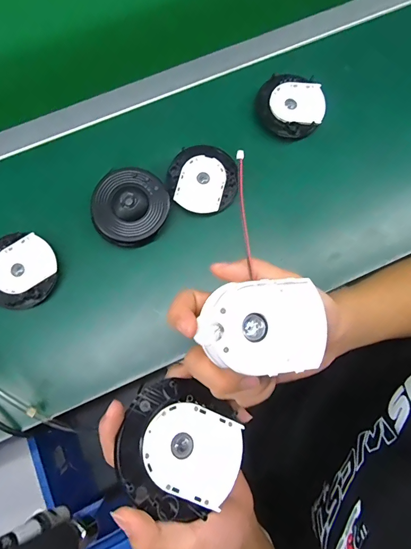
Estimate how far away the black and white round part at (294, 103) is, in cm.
48.0
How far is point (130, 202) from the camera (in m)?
0.414
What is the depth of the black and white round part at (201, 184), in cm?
45.2
